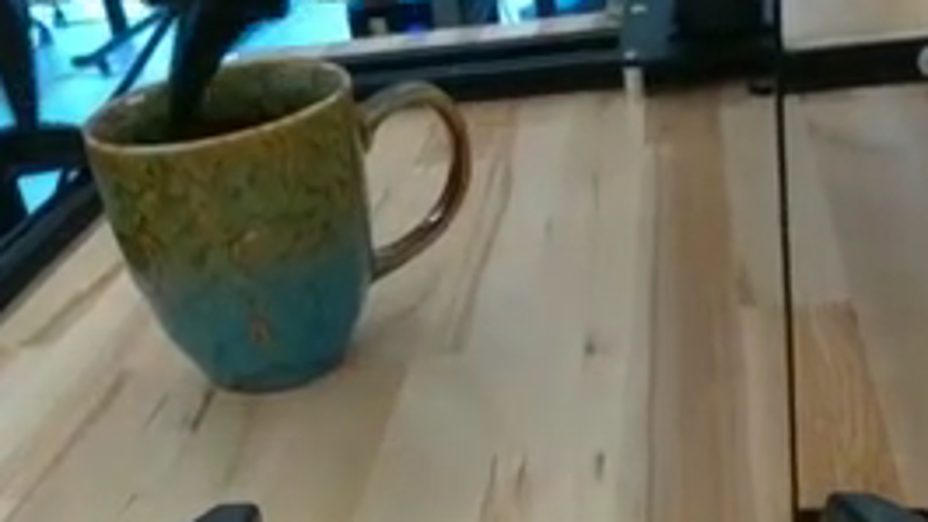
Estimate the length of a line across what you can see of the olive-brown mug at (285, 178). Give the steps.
True size ≈ 12.6 cm
Edges: (247, 62), (345, 355)
Size in pixels = √((345 - 247)² + (355 - 62)²) = 309 px
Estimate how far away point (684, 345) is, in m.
0.453
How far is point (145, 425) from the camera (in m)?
0.459
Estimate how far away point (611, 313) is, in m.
0.485
